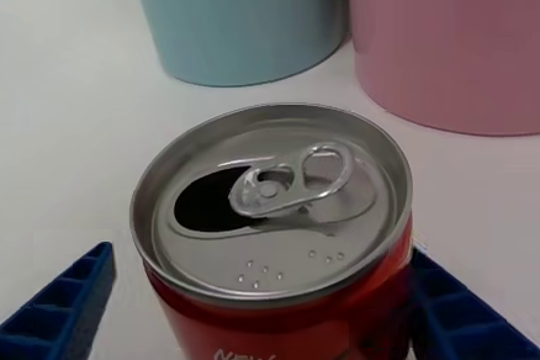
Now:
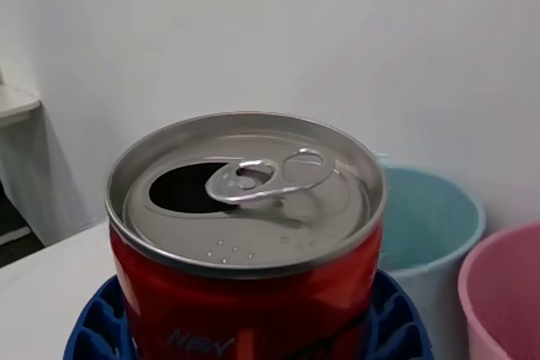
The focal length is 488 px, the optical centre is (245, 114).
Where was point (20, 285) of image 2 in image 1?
out of view
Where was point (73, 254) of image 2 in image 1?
out of view
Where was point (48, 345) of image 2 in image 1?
out of view
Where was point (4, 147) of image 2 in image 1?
out of view
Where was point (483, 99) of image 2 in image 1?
out of view
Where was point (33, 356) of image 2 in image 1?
out of view
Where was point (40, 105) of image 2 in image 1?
out of view
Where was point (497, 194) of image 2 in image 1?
out of view
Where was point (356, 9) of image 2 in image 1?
out of view
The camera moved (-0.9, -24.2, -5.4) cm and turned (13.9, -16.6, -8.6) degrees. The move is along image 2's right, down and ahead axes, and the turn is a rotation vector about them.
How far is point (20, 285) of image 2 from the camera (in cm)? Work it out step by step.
Match in image 1: out of view, so can't triangulate
Depth ≈ 75.5 cm
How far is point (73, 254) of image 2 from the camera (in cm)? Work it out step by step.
Match in image 1: out of view, so can't triangulate
Depth ≈ 82.0 cm
